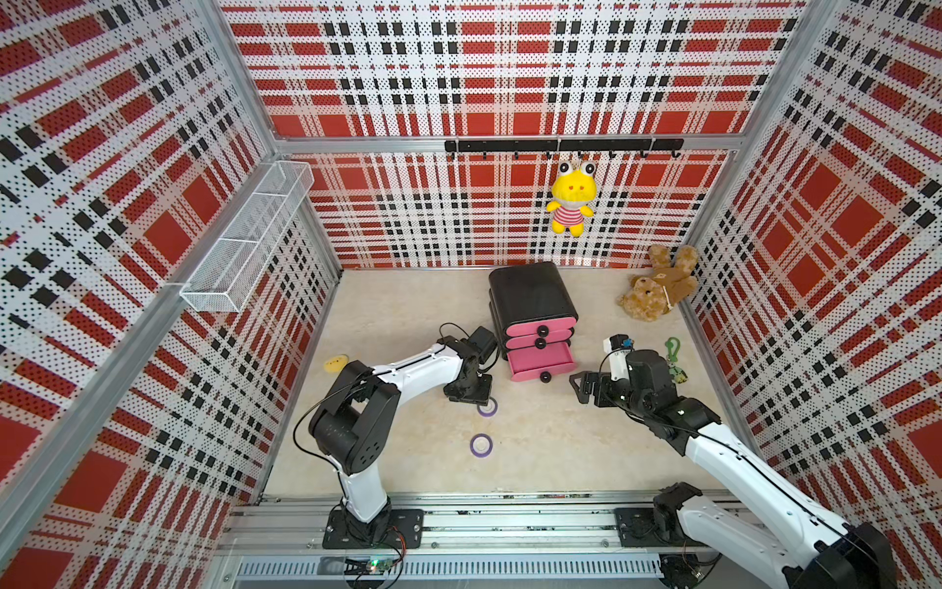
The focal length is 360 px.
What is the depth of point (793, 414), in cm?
80.2
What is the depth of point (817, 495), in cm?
74.7
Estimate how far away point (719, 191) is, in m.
1.008
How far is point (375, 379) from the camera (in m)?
0.514
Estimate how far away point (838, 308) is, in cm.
69.4
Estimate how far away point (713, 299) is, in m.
1.088
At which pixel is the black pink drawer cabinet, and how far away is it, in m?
(534, 310), 0.924 m
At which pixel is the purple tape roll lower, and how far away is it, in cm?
(481, 444), 86.6 cm
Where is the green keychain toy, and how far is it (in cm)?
(673, 342), 104.9 cm
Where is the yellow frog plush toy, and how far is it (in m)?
(573, 192), 0.936 m
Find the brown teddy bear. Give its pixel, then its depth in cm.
(647, 297), 104.5 cm
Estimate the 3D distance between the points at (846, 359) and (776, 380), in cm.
18.2
